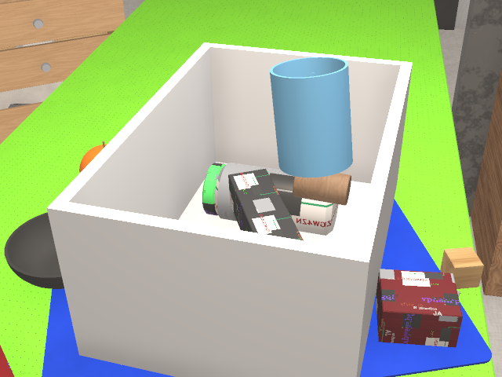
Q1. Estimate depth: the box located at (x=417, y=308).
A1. About 24.3 in

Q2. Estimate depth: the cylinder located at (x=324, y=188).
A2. About 27.7 in

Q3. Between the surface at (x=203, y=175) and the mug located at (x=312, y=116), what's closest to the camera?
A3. The mug located at (x=312, y=116)

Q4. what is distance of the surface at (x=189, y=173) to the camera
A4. About 32.2 in

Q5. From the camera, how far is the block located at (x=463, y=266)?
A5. About 26.8 in

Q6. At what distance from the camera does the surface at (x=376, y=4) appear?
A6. About 59.1 in

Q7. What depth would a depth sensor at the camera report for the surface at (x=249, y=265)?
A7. About 19.9 in

